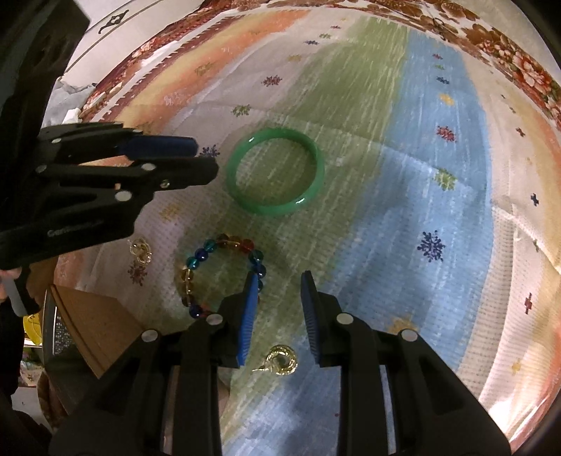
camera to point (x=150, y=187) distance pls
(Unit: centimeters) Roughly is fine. 9 cm.
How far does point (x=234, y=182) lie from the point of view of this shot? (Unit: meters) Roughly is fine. 0.16 m.
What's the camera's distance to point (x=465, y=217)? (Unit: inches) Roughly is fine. 5 in.
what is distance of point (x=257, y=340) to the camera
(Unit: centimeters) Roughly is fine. 12 cm.
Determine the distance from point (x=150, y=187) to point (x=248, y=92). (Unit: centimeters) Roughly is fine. 17 cm.
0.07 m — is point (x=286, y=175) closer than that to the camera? No.
